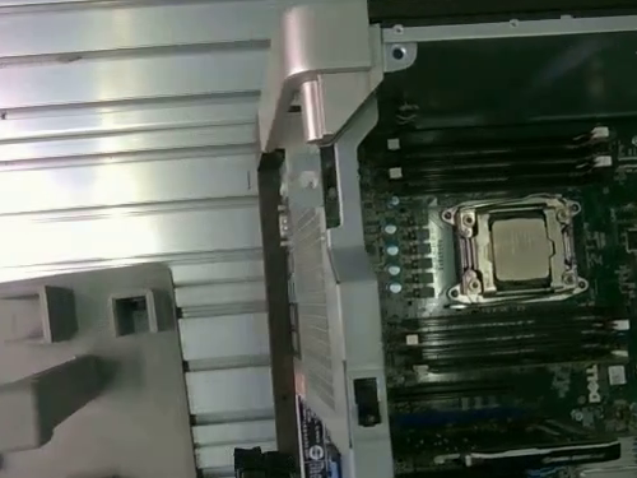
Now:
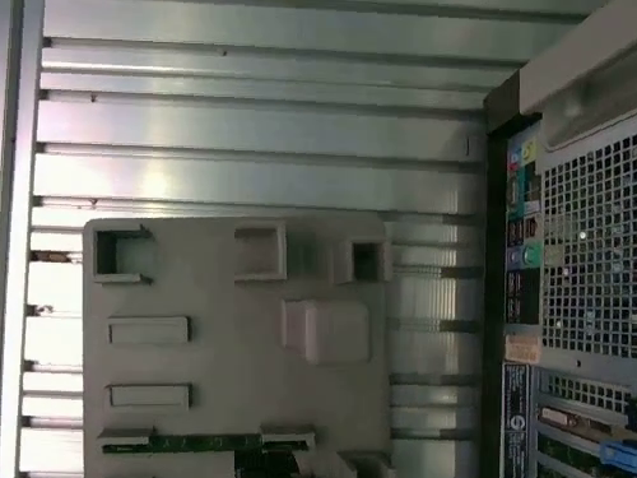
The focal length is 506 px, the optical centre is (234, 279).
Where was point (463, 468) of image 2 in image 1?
out of view
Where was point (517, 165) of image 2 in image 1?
[282, 198]
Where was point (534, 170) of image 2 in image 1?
[289, 204]
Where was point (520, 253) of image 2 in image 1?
[291, 286]
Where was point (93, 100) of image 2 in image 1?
out of view
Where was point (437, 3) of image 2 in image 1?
[207, 42]
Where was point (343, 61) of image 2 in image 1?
[119, 111]
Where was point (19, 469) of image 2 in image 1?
out of view
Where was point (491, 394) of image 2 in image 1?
[289, 429]
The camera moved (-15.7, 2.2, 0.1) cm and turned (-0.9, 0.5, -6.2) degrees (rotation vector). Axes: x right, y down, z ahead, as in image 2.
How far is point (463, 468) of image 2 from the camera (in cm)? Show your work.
Match in image 1: out of view, so can't triangulate
Depth: about 36.5 cm
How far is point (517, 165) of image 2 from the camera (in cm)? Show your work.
Match in image 1: (282, 198)
Lens distortion: small
With the camera's turn undone = (282, 198) rotated by (0.9, -0.5, 6.2) degrees = (287, 195)
Parallax in x = 287 - 517 = -230 px
Pixels from centre = 287 - 234 = 53 px
Depth = (focal length * move right - pixels from centre * move ahead) / parallax = (506 * (-15.7) - 53 * 0.1) / (-230) = (-7944.2 - 5.3) / (-230) = -7949.5 / (-230) = 34.6 cm
